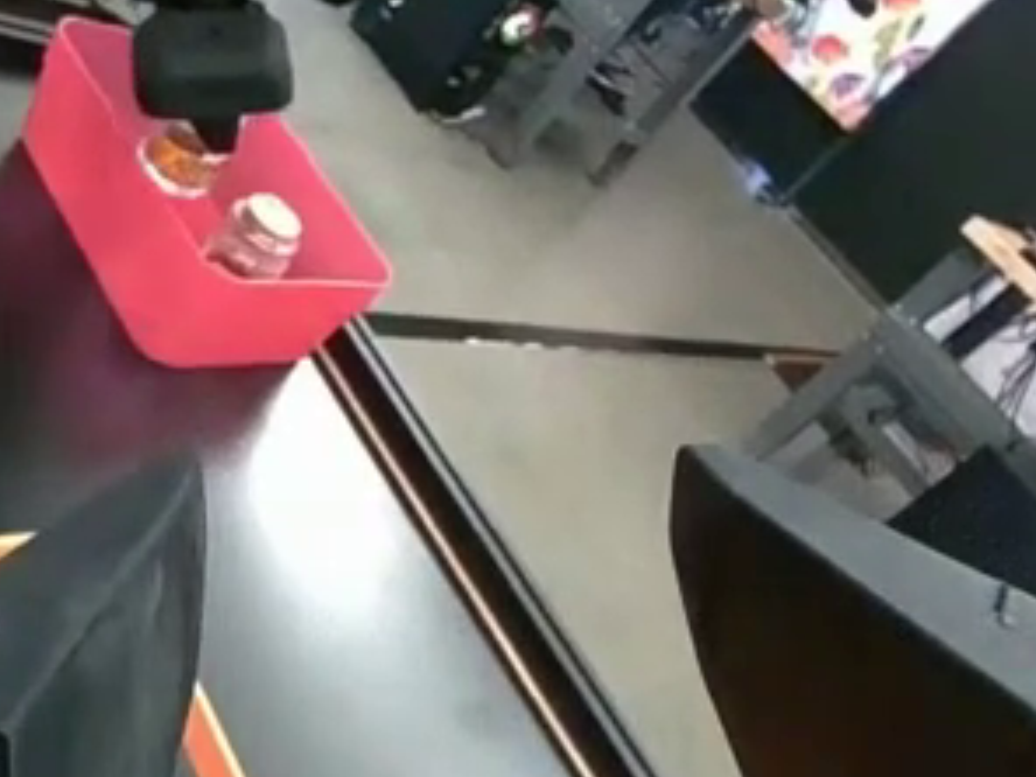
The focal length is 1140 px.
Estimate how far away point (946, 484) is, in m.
2.359
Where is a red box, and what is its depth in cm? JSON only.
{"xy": [204, 316], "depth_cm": 51.9}
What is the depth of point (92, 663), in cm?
7.0
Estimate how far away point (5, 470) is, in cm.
43.6
